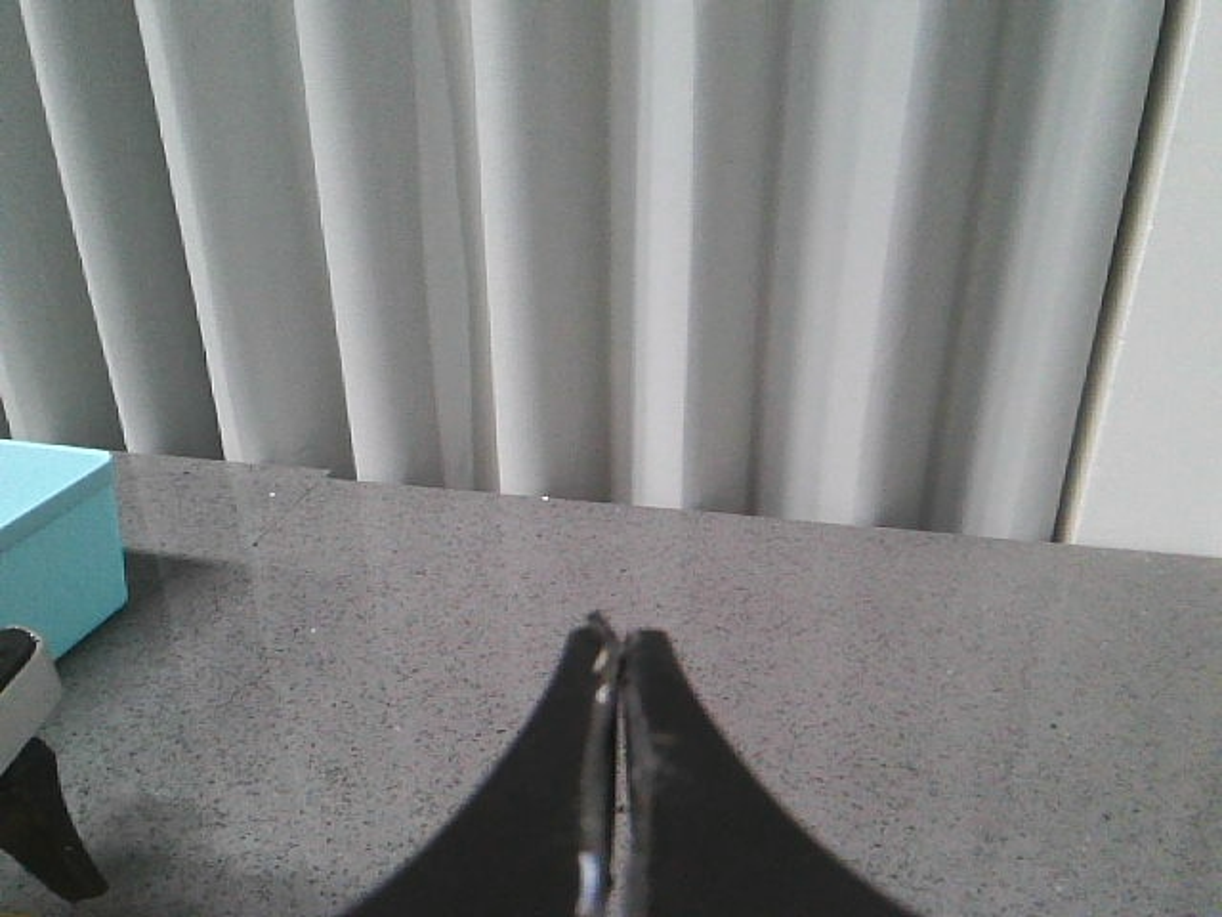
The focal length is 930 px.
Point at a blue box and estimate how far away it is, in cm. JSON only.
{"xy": [62, 549], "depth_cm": 53.5}
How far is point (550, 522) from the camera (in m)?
0.701
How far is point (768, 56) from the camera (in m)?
0.604
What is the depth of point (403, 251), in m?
0.696
